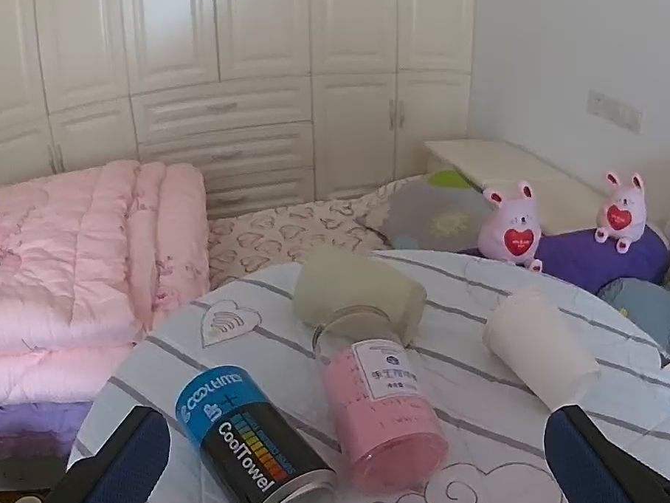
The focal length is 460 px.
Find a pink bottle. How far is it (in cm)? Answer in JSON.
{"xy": [386, 427], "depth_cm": 25.9}
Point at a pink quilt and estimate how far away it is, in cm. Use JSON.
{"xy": [33, 290], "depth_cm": 73.7}
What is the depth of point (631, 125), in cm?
117.6
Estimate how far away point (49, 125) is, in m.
1.562
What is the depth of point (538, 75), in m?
1.562
